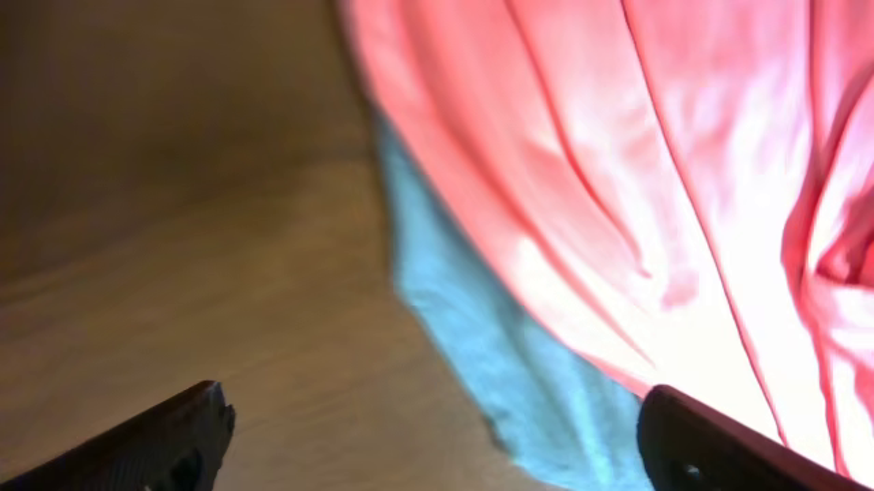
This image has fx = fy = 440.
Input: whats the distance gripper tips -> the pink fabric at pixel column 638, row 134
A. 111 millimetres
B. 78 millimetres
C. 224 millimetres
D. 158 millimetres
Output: D.
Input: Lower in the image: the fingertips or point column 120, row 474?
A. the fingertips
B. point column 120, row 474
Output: B.
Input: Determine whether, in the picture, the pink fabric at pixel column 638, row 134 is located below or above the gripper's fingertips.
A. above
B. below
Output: A.
